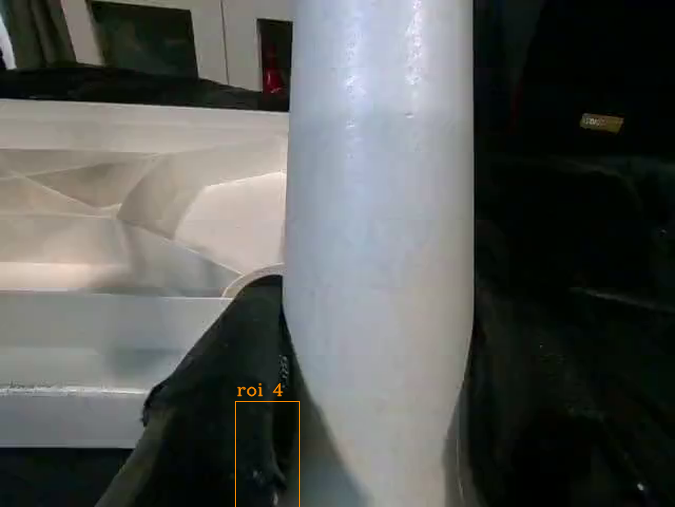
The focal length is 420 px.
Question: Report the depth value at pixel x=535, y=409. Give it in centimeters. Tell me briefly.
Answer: 6.4 cm.

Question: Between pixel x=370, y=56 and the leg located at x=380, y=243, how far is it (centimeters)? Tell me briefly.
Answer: About 3.8 cm apart.

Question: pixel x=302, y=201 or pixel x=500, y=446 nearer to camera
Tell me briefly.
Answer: Pixel x=500, y=446, it seems.

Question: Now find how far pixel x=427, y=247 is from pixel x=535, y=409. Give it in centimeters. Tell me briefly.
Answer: approx 3.3 cm

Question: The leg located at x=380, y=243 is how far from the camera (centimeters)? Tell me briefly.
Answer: The depth is 7.9 cm.

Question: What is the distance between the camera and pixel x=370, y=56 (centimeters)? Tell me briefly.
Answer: 8.2 cm or so.

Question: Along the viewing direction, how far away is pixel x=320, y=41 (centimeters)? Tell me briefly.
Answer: I'd estimate 8.7 cm.

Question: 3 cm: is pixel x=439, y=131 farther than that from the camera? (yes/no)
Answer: yes

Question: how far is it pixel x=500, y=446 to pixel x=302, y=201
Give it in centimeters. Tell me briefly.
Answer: That's roughly 5.7 cm.

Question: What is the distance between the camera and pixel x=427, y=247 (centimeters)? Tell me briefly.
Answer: It's roughly 8.0 cm from the lens.

